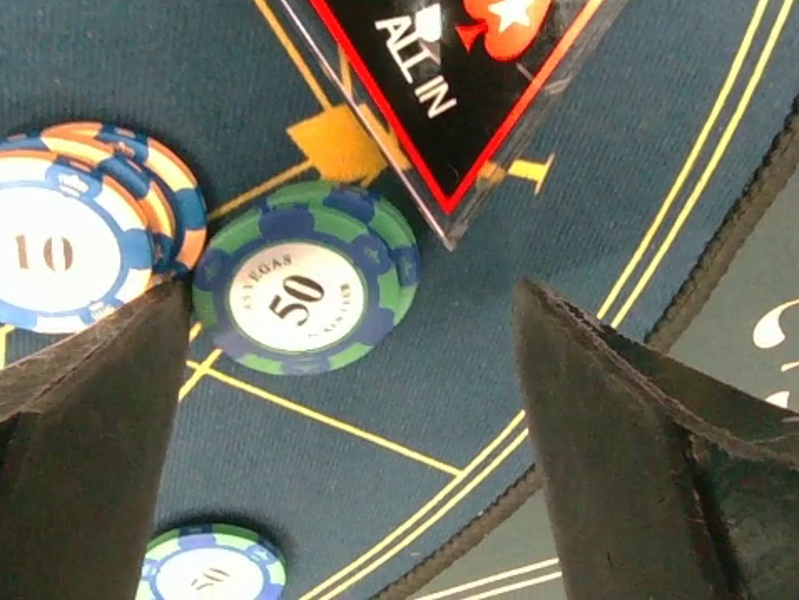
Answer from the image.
The chip at (34, 224) is how far from the camera (inches)?
=> 5.1 in
Tell me the sideways distance I'd have to cover to line up with the chip at (34, 224). [inches]
=> left 2.2 in
